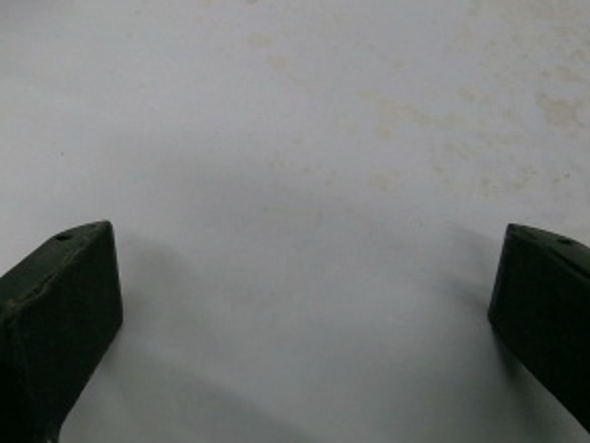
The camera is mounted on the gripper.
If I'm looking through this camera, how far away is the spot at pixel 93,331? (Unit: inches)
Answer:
Close to 3.1 in.
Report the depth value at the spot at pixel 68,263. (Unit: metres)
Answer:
Estimated at 0.072 m.
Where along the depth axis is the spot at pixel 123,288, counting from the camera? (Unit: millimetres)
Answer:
Close to 104 mm.
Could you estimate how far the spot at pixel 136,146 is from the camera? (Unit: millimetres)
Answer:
Estimated at 122 mm.
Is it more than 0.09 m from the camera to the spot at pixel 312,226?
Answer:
yes
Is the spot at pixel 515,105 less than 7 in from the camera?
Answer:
yes
